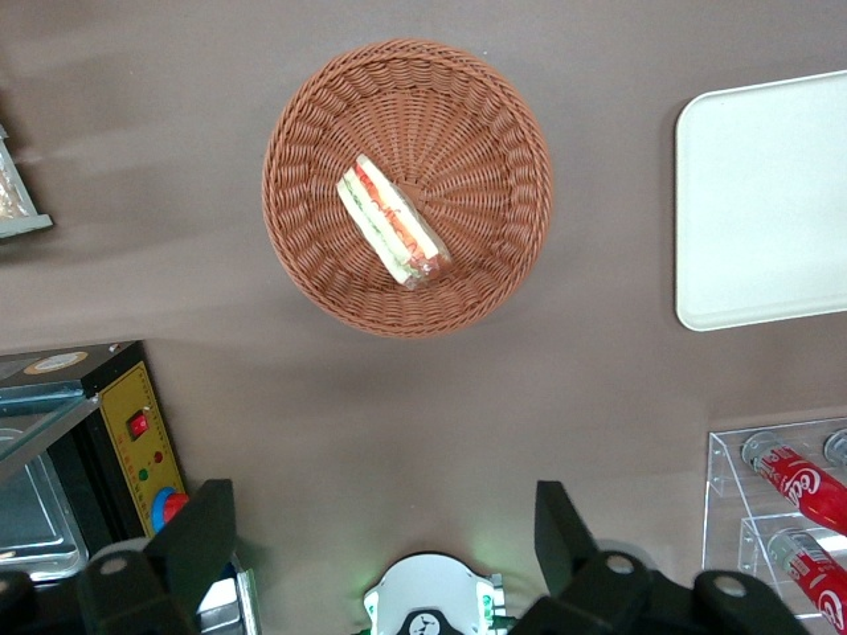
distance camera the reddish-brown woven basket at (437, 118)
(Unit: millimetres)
527 millimetres

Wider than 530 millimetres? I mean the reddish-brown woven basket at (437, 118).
No

